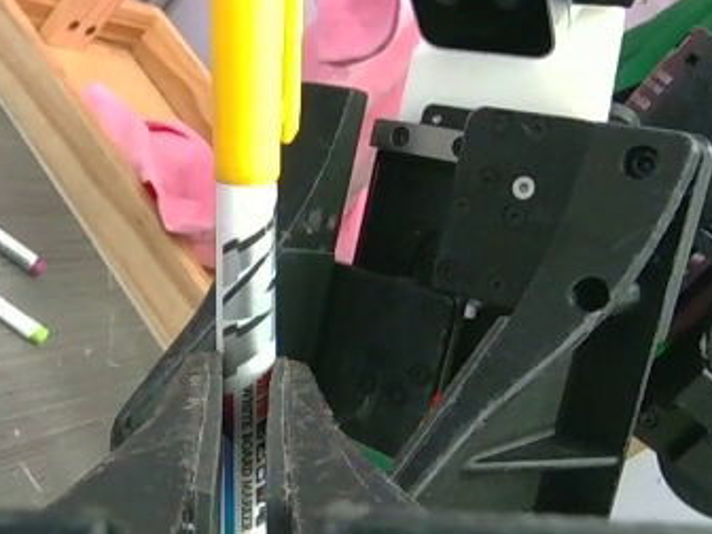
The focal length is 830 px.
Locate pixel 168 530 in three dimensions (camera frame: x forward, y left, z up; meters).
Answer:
(0.073, 0.017, -0.024)

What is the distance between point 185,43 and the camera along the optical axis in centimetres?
78.6

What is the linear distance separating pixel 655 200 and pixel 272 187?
0.09m

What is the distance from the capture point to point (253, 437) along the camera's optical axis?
0.444ft

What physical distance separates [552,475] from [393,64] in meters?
0.23

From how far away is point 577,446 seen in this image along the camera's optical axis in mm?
200

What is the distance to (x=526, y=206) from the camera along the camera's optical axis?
0.706 feet

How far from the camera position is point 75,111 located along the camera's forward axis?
1.802ft

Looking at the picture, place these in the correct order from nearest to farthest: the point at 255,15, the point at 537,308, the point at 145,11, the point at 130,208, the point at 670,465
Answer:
the point at 255,15
the point at 537,308
the point at 670,465
the point at 130,208
the point at 145,11

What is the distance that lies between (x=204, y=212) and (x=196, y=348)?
13.49 inches

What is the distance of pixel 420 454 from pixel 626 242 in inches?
2.52

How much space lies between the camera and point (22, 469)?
15.15 inches

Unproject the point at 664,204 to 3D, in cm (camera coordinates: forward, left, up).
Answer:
(18.3, -6.4, 1.3)

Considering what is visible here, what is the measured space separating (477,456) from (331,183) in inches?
3.43

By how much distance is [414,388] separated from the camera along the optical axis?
0.23m

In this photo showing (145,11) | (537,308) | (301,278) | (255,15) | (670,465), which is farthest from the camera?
(145,11)

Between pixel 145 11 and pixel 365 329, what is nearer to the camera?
pixel 365 329

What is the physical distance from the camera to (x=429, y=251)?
24.2cm

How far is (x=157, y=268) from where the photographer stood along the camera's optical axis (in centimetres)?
53.1

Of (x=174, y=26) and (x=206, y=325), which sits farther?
(x=174, y=26)

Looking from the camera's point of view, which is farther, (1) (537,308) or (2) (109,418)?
(2) (109,418)

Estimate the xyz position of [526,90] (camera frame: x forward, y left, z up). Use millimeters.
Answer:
(233, -45, 48)

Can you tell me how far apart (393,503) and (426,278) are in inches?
6.07
